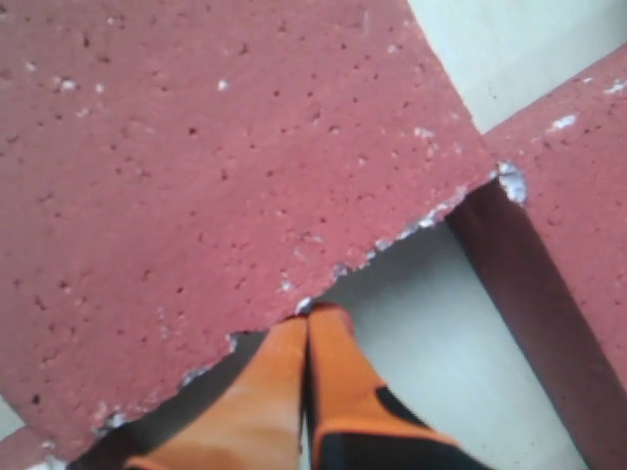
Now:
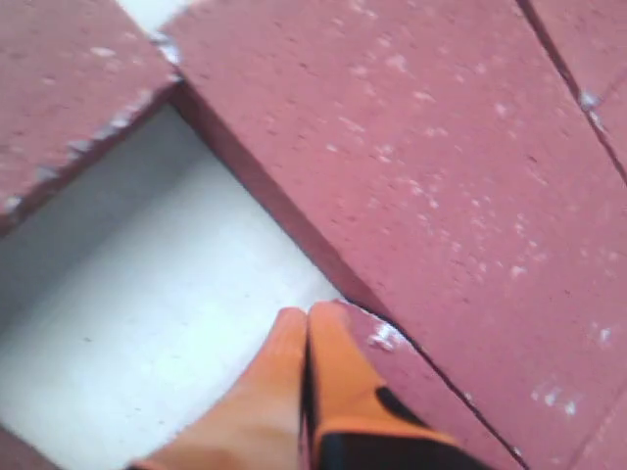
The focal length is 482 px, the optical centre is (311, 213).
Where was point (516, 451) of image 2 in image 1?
out of view
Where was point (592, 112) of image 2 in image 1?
out of view
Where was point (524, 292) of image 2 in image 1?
out of view
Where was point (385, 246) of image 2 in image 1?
out of view
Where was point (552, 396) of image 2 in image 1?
out of view
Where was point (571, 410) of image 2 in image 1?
out of view
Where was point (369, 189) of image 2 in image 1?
out of view
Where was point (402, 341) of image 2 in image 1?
out of view
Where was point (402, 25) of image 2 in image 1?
out of view
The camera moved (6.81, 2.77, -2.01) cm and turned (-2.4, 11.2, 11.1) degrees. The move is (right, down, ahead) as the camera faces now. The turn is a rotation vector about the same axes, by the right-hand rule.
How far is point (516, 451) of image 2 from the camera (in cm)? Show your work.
In image 1: out of view, so can't triangulate
Depth by eye ~ 19.5 cm
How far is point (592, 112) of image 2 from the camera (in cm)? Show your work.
In image 1: out of view, so can't triangulate
Depth by eye ~ 20.2 cm
